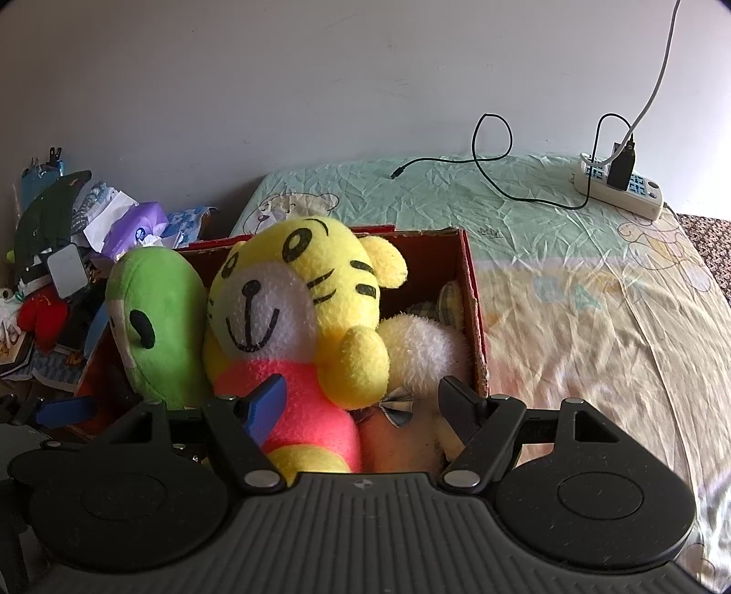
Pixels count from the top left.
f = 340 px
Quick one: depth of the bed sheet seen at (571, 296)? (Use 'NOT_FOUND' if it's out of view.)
0.337 metres

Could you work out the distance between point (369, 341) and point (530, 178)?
0.494 metres

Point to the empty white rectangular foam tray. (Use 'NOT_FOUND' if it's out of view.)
NOT_FOUND

